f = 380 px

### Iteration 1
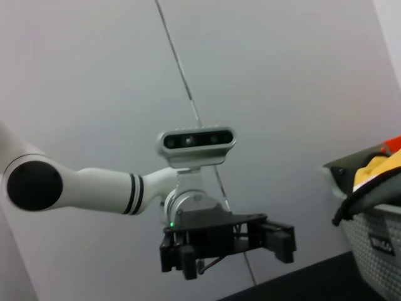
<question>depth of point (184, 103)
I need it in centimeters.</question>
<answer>72.0 cm</answer>
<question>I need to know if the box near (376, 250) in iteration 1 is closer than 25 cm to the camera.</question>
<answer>No</answer>

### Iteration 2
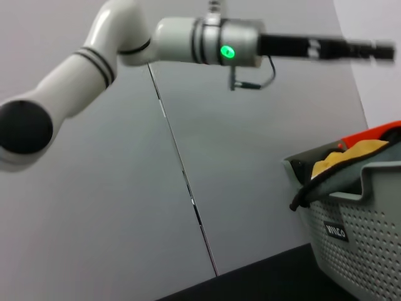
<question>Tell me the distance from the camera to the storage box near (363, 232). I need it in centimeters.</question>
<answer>42.5 cm</answer>
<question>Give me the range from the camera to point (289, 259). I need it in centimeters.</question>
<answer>69.9 cm</answer>
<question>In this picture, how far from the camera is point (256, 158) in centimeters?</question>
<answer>75.0 cm</answer>
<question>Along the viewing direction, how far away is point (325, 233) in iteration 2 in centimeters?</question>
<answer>53.2 cm</answer>
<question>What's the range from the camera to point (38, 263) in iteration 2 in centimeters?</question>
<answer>69.1 cm</answer>
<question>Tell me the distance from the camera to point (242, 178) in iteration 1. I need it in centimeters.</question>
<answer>72.6 cm</answer>
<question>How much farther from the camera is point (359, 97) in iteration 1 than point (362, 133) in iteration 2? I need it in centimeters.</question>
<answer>9.8 cm</answer>
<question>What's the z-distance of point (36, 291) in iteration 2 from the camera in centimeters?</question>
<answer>69.2 cm</answer>
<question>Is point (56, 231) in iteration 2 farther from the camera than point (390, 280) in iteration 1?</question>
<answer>Yes</answer>
